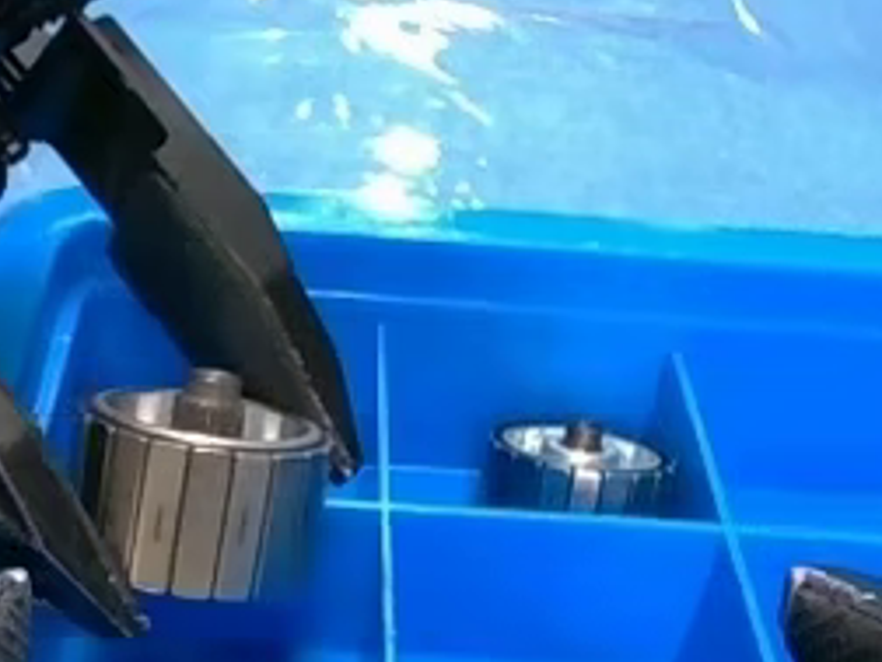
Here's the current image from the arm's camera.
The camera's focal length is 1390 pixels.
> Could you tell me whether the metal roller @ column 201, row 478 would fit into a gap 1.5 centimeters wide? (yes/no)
no
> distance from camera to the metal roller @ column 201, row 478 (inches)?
In camera coordinates, the metal roller @ column 201, row 478 has a depth of 7.2 inches.
